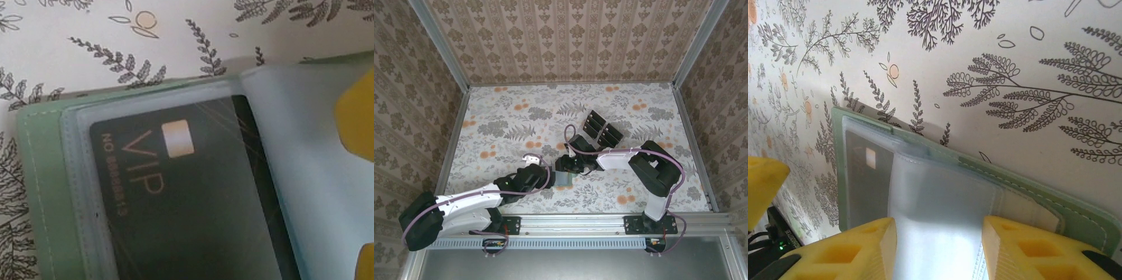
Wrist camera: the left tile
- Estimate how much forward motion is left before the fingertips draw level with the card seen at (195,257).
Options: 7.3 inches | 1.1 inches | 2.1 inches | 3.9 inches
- 1.1 inches
